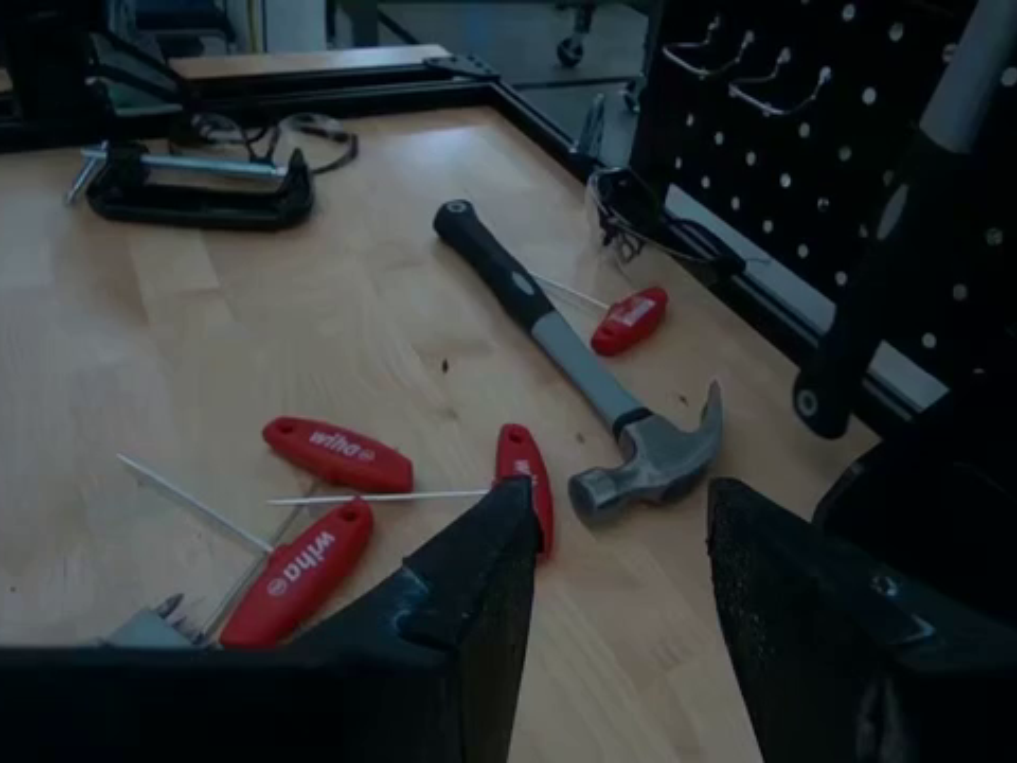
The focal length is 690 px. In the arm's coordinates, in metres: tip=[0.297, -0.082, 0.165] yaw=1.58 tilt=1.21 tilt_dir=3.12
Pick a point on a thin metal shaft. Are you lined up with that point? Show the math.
Thin metal shaft: pixel (149, 475)
Spot straight below the gripper: below the image
Offset right in the image ≈ -0.183 m
Offset up in the image ≈ 0.140 m
Image right, in the arm's axes = (cos(yaw), sin(yaw)) = (cos(1.58), sin(1.58)) = (-0.009, 1.000)
Image up, in the arm's axes = (-sin(yaw), cos(yaw)) = (-1.000, -0.009)
Move = offset right × image right + offset up × image up = -0.183 × (-0.009, 1.000) + 0.140 × (-1.000, -0.009) = (-0.138, -0.184) m
New position = tip + move = (0.297, -0.082) + (-0.138, -0.184) = (0.159, -0.266) m
Distance to move = √((-0.138)² + (-0.184)²) = 0.230 m
Lined up (within 0.02 m)? 0.230 ≥ 0.02, so no
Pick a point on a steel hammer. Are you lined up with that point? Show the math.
Steel hammer: pixel (666, 454)
Spot straight below the gripper: below the image
Offset right in the image ≈ 0.058 m
Offset up in the image ≈ 0.161 m
Image right, in the arm's axes = (cos(yaw), sin(yaw)) = (cos(1.58), sin(1.58)) = (-0.009, 1.000)
Image up, in the arm's axes = (-sin(yaw), cos(yaw)) = (-1.000, -0.009)
Move = offset right × image right + offset up × image up = 0.058 × (-0.009, 1.000) + 0.161 × (-1.000, -0.009) = (-0.162, 0.057) m
New position = tip + move = (0.297, -0.082) + (-0.162, 0.057) = (0.135, -0.025) m
Distance to move = √((-0.162)² + 0.057²) = 0.172 m
Lined up (within 0.02 m)? 0.172 ≥ 0.02, so no
